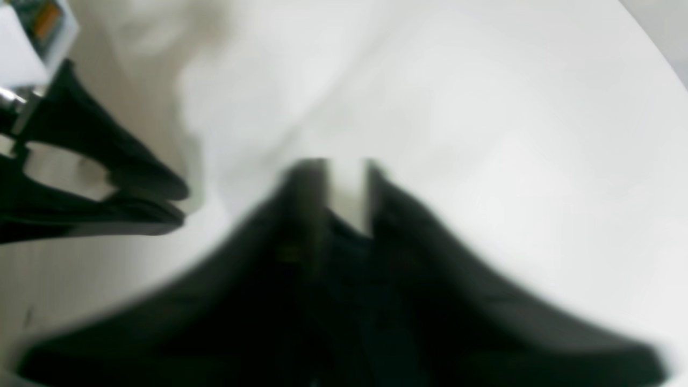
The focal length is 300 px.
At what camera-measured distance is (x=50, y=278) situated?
18.3 cm

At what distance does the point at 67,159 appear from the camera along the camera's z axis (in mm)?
188

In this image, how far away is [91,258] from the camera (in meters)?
0.187

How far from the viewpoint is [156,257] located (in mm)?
189

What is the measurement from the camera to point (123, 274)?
0.612ft
